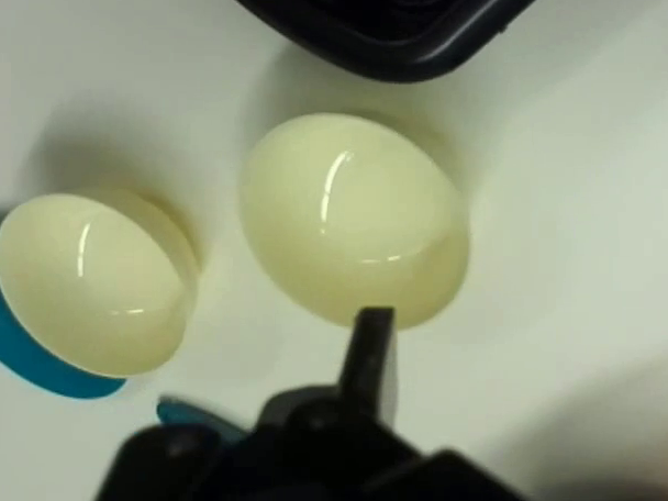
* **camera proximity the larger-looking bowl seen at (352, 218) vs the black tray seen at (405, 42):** black tray
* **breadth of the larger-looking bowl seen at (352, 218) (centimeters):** 7.9
